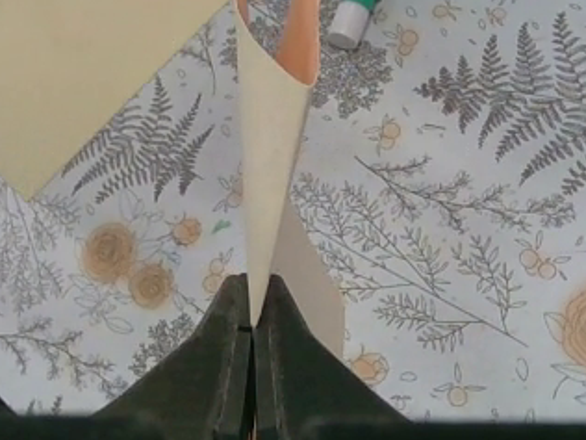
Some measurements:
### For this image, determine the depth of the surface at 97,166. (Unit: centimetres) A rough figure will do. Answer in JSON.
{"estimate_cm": 49}

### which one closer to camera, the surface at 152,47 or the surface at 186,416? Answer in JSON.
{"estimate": "surface at 186,416"}

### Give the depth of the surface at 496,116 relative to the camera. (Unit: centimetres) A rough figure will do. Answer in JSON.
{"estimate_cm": 40}

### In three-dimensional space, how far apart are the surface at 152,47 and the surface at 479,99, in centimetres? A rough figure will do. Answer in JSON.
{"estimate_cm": 23}

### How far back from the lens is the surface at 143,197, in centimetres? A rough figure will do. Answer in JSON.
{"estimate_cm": 46}

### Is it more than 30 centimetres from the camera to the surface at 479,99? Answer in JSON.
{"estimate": true}

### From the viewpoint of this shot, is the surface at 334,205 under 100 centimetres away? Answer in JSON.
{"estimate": true}

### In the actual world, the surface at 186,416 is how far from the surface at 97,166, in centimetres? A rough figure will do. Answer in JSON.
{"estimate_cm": 43}

